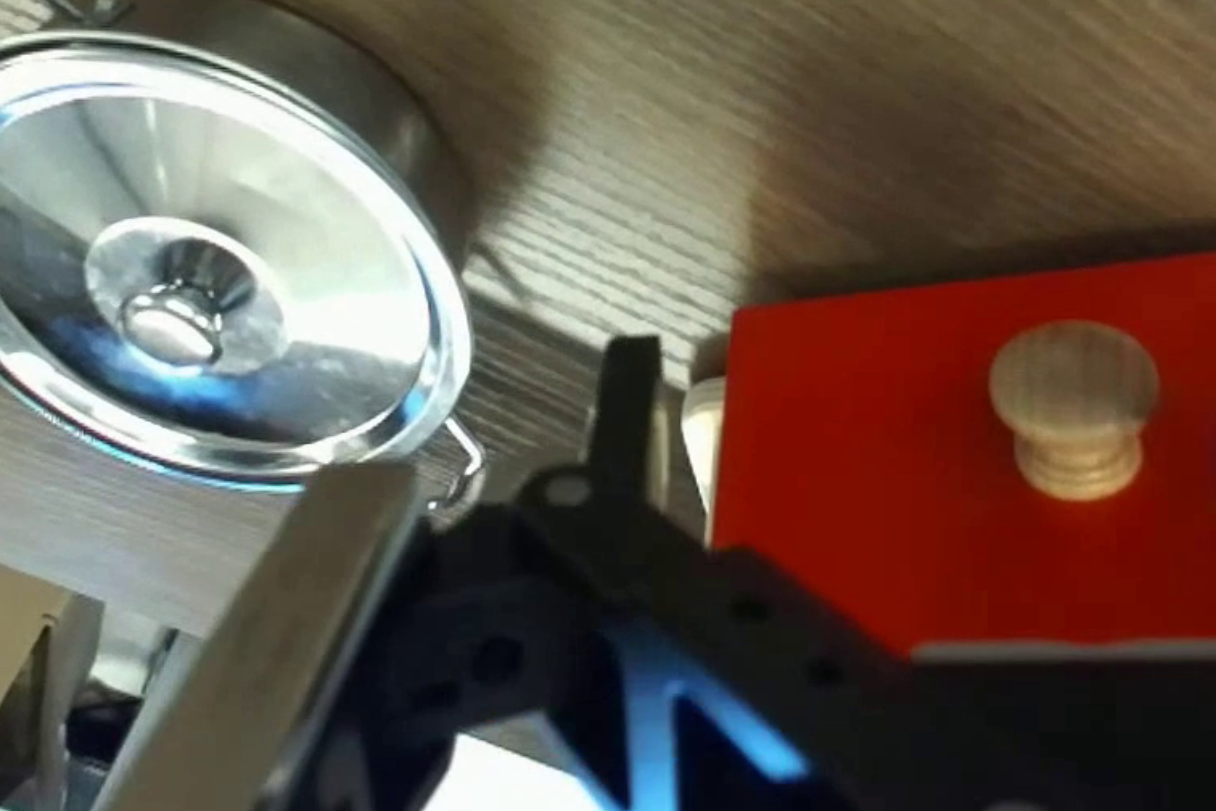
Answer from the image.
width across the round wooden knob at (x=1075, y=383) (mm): 22
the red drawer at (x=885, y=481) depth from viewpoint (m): 0.186
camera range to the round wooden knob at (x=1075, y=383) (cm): 17.5
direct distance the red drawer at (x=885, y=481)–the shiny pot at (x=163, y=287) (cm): 12.7
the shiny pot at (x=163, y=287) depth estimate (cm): 20.2
